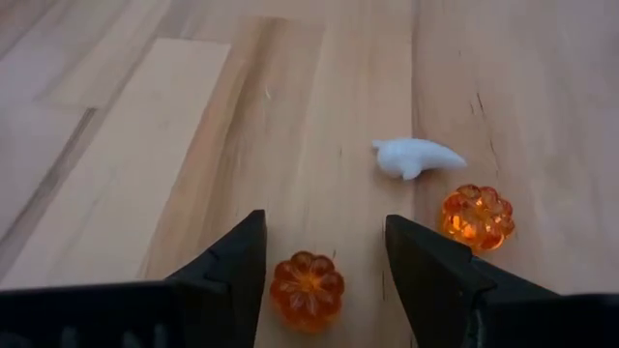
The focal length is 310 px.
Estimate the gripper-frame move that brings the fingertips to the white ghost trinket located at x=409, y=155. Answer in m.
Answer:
right by 0.03 meters, then up by 0.02 meters, then forward by 0.02 meters
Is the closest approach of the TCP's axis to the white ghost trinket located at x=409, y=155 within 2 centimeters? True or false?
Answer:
false
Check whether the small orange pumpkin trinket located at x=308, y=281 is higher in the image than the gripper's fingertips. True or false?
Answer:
false
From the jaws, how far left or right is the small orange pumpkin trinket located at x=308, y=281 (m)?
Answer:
left by 0.01 meters
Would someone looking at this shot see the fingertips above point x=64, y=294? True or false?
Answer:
true
